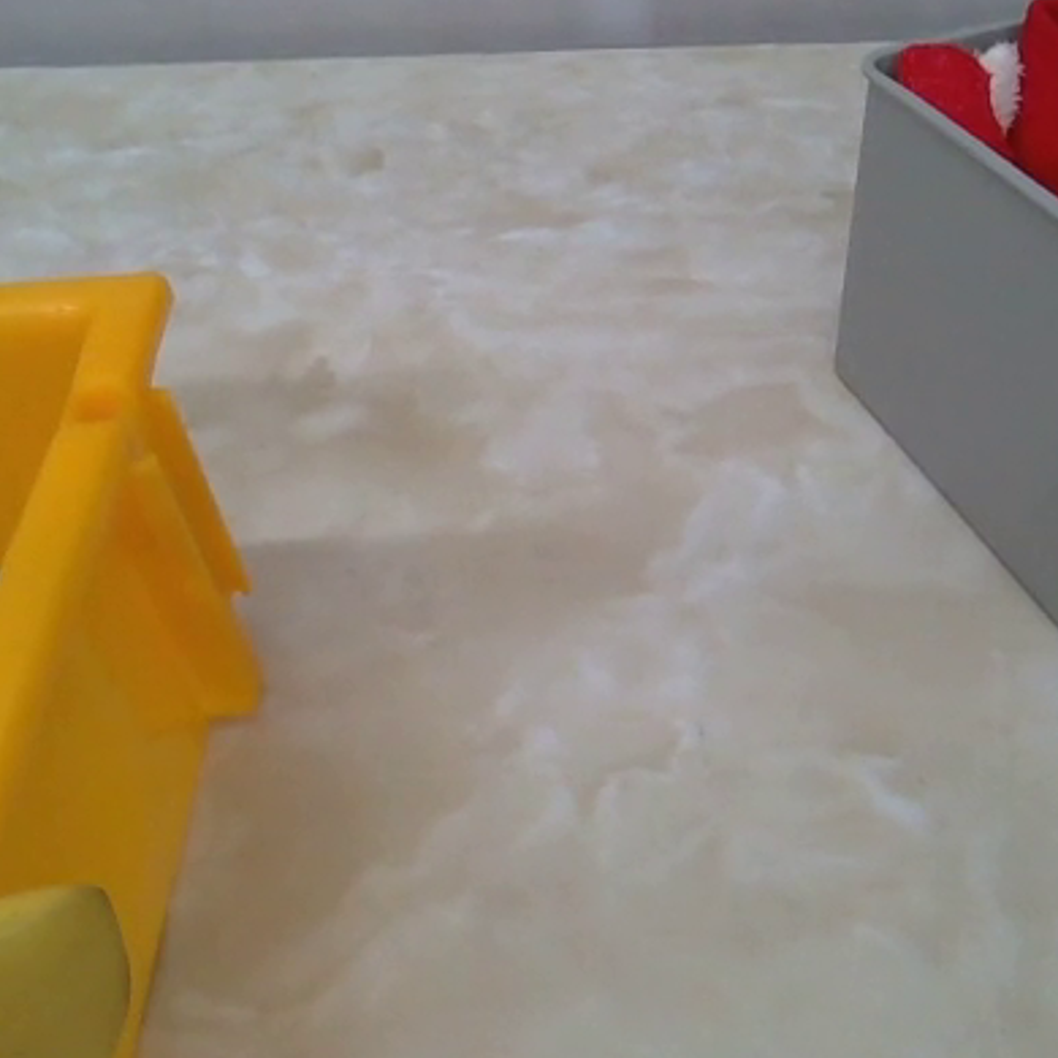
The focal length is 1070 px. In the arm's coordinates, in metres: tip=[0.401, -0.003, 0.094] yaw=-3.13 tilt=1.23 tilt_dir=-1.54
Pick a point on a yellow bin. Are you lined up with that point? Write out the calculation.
Yellow bin: pixel (23, 557)
Spot straight below the gripper: below the image
Gap right in the image ≈ -0.079 m
Gap up in the image ≈ 0.052 m
Image right, in the arm's axes = (cos(yaw), sin(yaw)) = (cos(-3.13), sin(-3.13)) = (-1.000, -0.012)
Image up, in the arm's axes = (-sin(yaw), cos(yaw)) = (0.012, -1.000)
Move = gap right * image right + gap up * image up = -0.079 * (-1.000, -0.012) + 0.052 * (0.012, -1.000) = (0.080, -0.051) m
New position = tip + move = (0.401, -0.003) + (0.080, -0.051) = (0.481, -0.054) m
Distance to move = sqrt(0.080^2 + (-0.051)^2) = 0.095 m
Lined up (within 0.02 m)? 0.095 >= 0.02, so no
